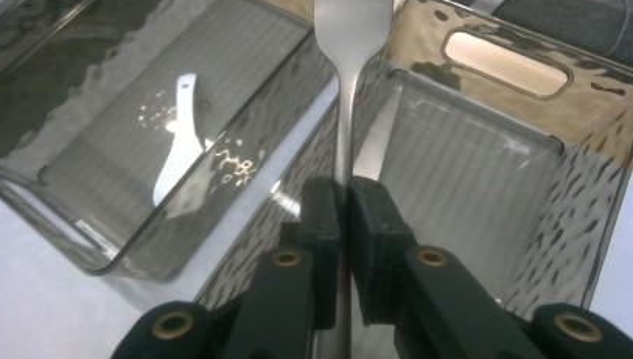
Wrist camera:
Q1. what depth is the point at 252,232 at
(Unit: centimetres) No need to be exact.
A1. ~18 centimetres

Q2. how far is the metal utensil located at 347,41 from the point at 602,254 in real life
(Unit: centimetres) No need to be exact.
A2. ~16 centimetres

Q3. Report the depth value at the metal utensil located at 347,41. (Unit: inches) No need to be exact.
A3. ~5 inches

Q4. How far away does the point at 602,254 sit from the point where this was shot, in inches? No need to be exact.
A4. ~6 inches

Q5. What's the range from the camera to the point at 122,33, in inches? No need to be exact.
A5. ~11 inches

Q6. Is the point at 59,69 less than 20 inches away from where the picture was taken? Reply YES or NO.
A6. YES

